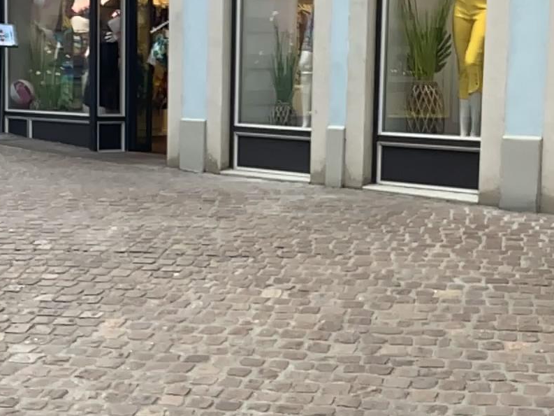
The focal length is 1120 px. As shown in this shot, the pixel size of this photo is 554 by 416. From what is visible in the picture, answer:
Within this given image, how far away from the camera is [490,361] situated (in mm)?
4144

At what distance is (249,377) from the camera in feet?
13.4

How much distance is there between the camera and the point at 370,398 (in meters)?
3.84

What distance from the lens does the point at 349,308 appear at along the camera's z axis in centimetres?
482

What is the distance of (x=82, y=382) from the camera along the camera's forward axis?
4058 mm
